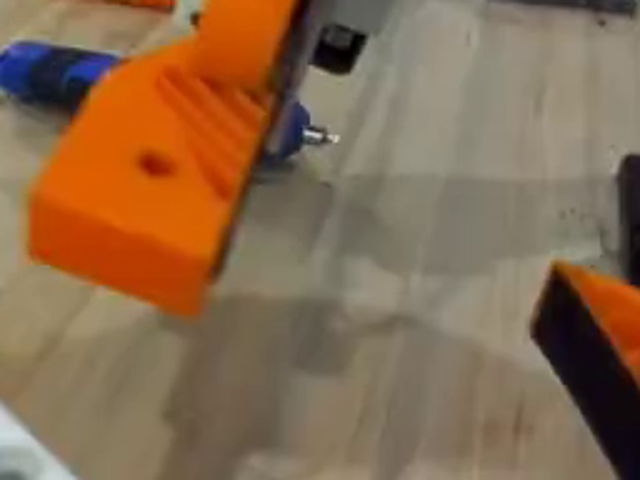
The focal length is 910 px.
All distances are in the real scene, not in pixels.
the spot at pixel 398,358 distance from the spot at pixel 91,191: 283 millimeters
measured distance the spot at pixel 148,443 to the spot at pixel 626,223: 310 millimeters
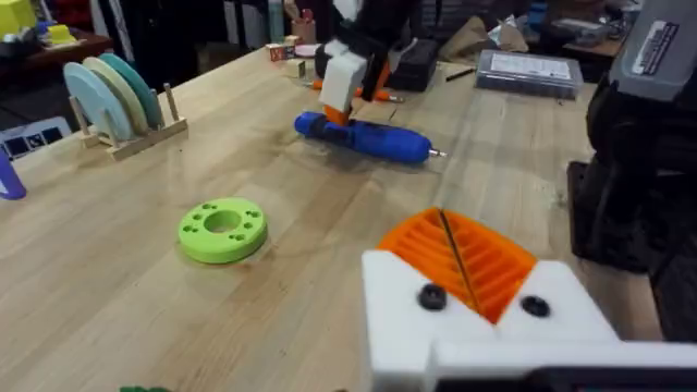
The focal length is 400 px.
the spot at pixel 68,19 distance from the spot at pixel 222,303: 3122 millimeters
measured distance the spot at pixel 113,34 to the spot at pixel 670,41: 2949 millimeters
